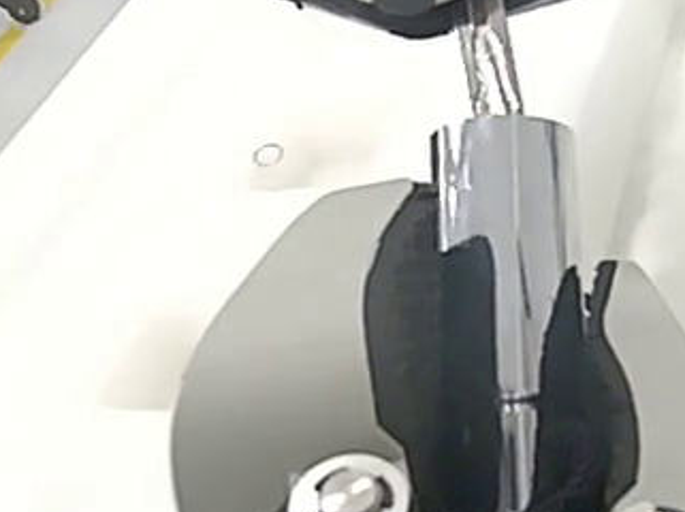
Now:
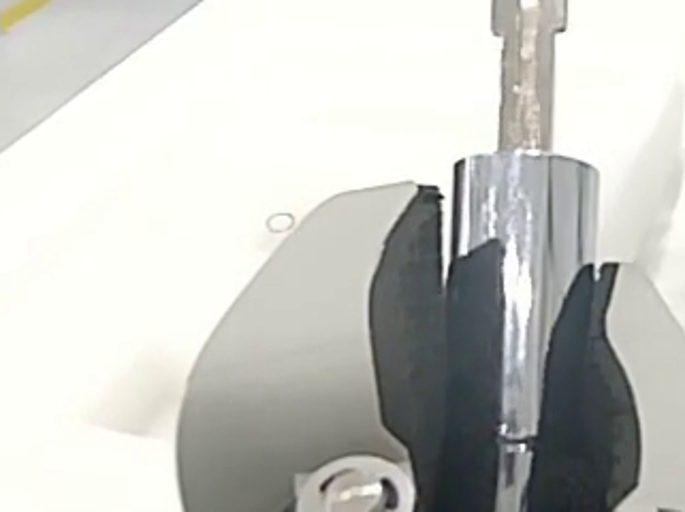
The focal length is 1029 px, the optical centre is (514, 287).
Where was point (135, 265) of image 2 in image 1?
[131, 231]
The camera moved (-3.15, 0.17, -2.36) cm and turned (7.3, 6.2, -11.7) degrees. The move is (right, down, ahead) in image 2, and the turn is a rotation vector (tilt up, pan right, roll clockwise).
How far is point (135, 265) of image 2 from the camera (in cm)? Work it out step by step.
Same point in image 1: (131, 231)
Lens distortion: small
Without the rotation = (131, 231) rotated by (-7.3, -6.2, 11.7) degrees = (8, 270)
Shift in x = 8 - 135 = -127 px
Pixels from centre = 8 - 514 = -506 px
Depth = (focal length * move right - pixels from centre * move ahead) / shift = (1029 * (-3.15) - (-506) * (-2.36)) / (-127) = (-3241.35 - 1194.16) / (-127) = -4435.51 / (-127) = 34.9 cm
